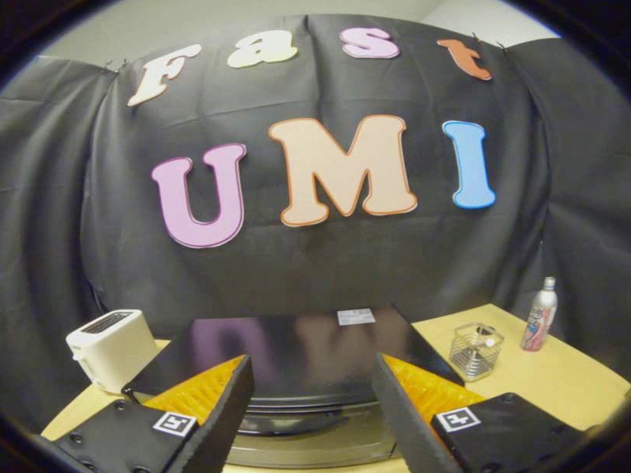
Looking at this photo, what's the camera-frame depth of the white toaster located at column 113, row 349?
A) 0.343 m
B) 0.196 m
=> A
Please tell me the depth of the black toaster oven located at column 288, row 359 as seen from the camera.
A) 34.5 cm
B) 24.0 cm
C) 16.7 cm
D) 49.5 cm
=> B
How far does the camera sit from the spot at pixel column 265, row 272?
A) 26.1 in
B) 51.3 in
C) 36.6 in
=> A
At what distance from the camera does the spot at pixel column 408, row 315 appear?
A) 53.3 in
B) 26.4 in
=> B
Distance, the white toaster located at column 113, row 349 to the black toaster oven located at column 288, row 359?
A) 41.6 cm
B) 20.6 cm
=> A
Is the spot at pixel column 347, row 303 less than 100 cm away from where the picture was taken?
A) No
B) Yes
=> B
